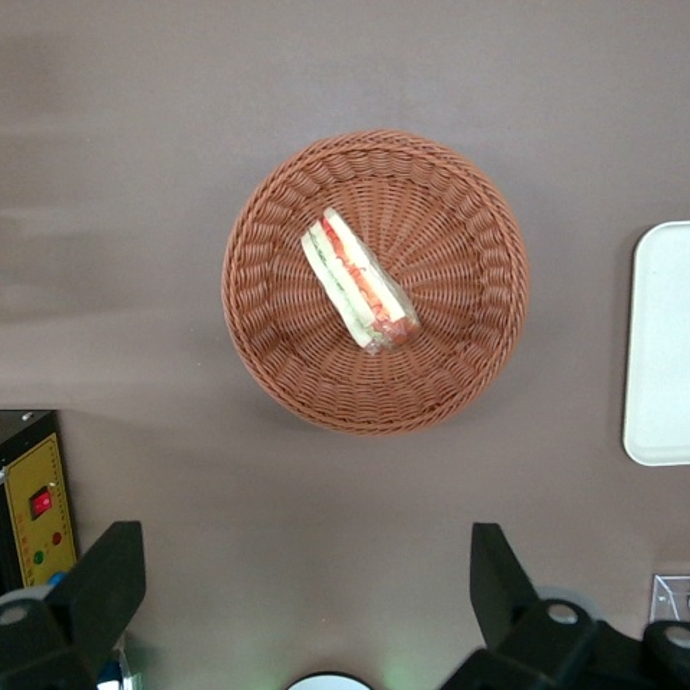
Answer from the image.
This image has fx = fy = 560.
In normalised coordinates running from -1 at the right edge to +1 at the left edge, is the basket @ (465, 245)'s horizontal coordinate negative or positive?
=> negative
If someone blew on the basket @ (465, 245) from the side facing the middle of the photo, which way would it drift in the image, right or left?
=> right
